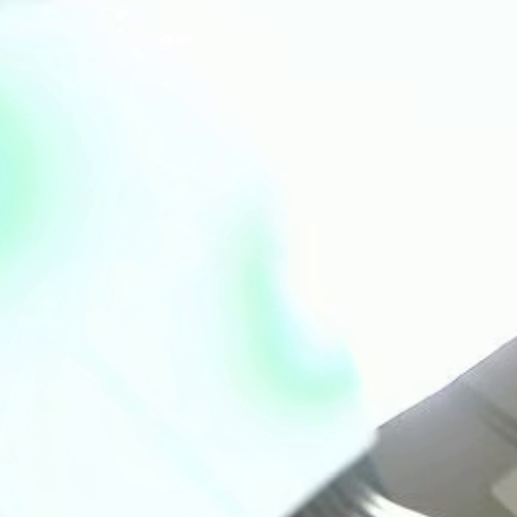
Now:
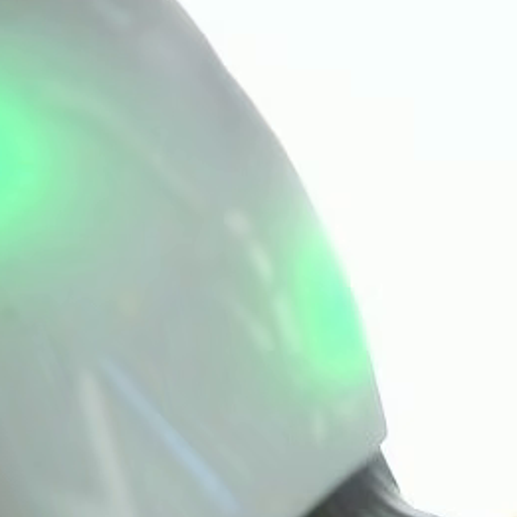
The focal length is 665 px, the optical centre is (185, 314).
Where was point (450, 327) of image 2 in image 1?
[319, 179]
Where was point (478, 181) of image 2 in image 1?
[356, 33]
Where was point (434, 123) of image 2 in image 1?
out of view
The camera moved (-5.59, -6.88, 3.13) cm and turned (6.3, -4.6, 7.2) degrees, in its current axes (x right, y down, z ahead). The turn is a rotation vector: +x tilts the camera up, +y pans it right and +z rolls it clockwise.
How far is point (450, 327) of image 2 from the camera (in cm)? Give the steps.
Same point in image 1: (319, 179)
Lens distortion: small
With the camera's turn undone = (319, 179) rotated by (-6.3, 4.6, -7.2) degrees = (359, 233)
Parallax in y = 233 - 327 = -94 px
Pixels from centre = 233 - 314 = -81 px
Depth = (focal length · move down - pixels from centre · move ahead) / parallax = (665 · (-6.88) - (-81) · 3.13) / (-94) = (-4575.2 - (-253.53)) / (-94) = -4321.67 / (-94) = 46.0 cm
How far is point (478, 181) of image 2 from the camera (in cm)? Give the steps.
Same point in image 1: (356, 33)
Lens distortion: too large to triangulate
Depth ≈ 40.4 cm
